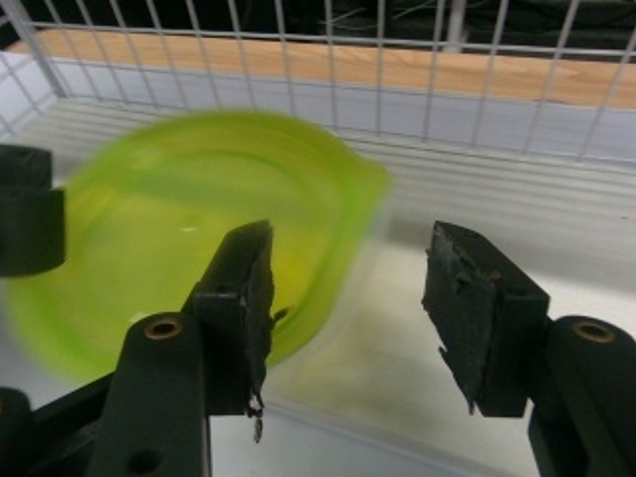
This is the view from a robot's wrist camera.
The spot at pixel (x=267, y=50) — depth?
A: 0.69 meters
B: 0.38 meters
B
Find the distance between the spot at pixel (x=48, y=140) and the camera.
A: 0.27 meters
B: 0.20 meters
A
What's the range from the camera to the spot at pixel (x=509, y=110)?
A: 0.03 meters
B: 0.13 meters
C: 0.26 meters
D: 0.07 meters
C
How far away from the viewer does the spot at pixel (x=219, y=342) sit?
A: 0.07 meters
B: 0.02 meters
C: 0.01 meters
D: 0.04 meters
A
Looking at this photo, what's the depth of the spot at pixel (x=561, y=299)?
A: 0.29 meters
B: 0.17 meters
B
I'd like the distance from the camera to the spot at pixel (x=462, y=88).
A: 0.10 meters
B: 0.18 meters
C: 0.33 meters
C
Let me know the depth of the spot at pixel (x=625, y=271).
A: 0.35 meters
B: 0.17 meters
B
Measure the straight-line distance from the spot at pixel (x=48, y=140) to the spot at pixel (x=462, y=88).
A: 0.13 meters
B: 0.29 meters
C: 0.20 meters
B
